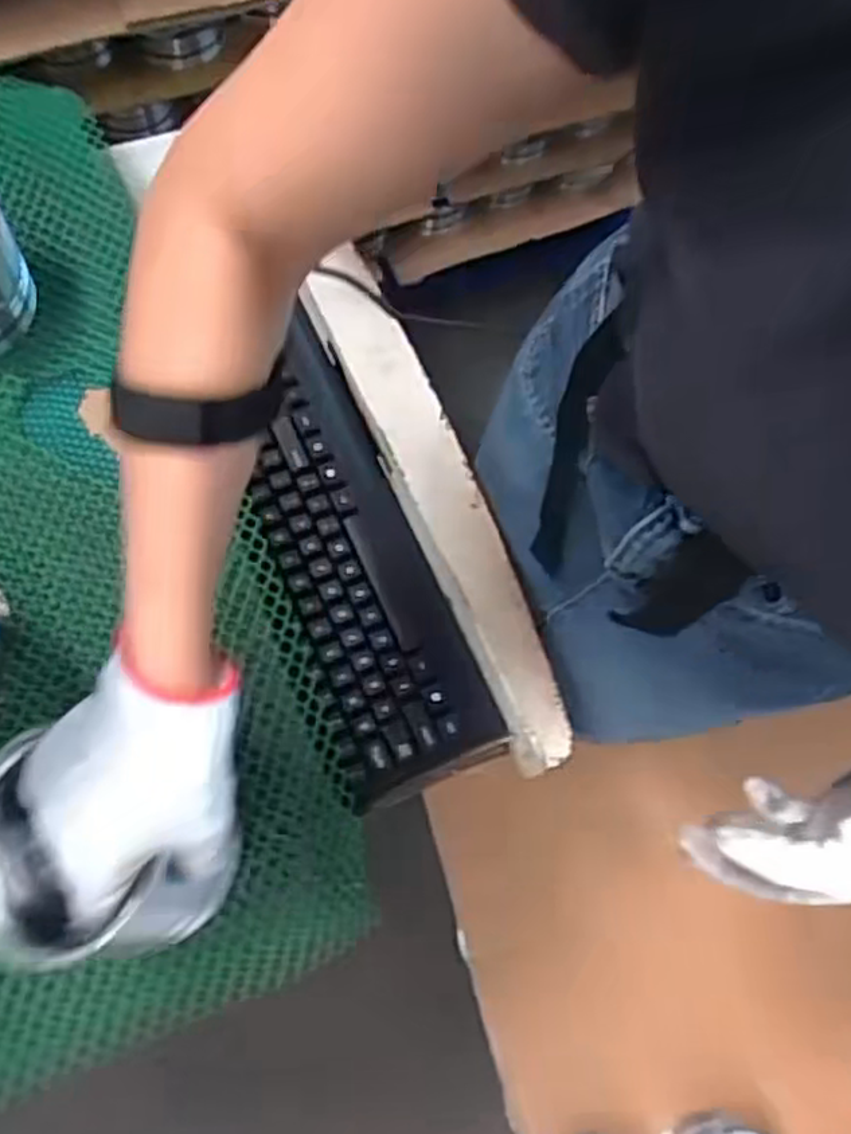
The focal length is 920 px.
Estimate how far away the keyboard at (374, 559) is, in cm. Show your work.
Edge pixels: (296, 314), (496, 752)
True size ≈ 37.2 cm
Size in the image = √((496 − 296)² + (752 − 314)²) = 482 px
Depth = focal length × true size / size in the image = 920 × 37.2 / 482 = 71.0 cm
